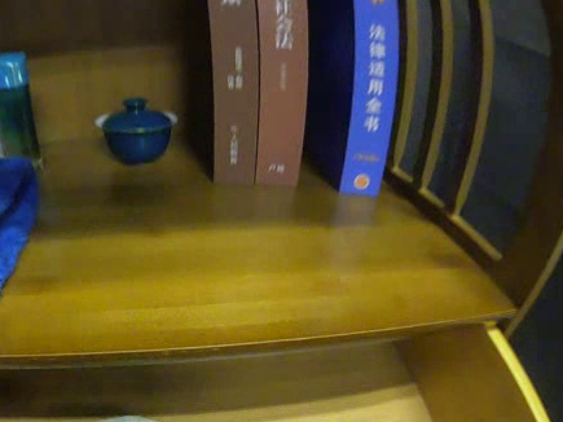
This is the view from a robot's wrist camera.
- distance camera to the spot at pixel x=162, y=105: 46.0 cm
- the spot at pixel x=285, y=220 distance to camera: 31.8 cm
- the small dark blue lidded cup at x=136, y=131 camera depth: 34.4 cm
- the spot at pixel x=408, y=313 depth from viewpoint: 23.9 cm
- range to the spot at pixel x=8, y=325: 17.7 cm
